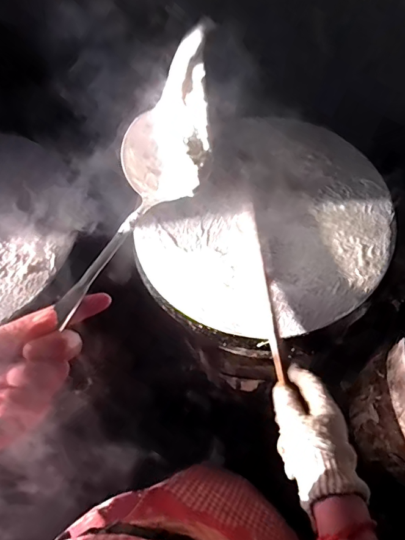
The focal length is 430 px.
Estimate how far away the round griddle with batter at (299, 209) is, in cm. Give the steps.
Opposite edges: (361, 152), (194, 320)
Physical size: about 35.2 cm
Apparent size = sqrt((361 - 194)^2 + (320 - 152)^2) = 237 px
Distance from the camera = focal length * physical size / apparent size = 430 * 35.2 / 237 = 63.9 cm
